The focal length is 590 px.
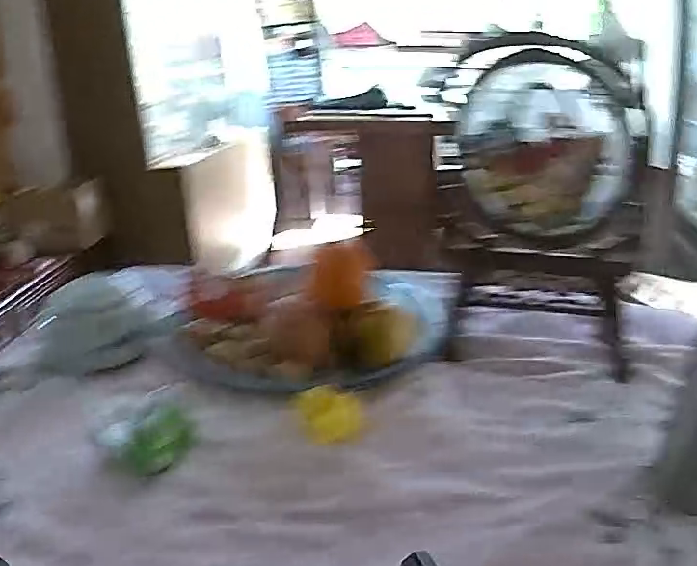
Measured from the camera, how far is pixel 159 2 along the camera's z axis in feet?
8.112

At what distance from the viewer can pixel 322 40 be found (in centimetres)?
480.9

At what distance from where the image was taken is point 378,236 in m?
1.399

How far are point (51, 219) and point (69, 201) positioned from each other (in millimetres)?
122

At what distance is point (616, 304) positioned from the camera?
0.636 meters

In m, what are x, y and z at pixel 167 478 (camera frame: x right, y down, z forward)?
(-0.148, 0.161, 0.453)

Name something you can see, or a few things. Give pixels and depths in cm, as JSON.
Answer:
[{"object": "yellow wrapper", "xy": [329, 414], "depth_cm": 50.5}, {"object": "green wrapper", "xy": [153, 438], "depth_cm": 46.0}]

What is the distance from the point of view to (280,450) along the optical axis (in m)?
0.496

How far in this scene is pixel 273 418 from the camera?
54.0cm

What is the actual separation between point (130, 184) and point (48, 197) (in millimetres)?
361

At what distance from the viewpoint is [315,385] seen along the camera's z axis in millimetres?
572

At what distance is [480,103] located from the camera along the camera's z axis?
60.9 centimetres

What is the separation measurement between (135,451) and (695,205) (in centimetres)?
191.0

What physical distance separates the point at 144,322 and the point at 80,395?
0.122 metres

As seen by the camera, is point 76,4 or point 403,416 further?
point 76,4

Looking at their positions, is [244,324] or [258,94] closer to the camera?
[244,324]

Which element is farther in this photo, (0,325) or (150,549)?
(0,325)

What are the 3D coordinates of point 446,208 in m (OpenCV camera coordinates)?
(0.110, -0.083, 0.649)
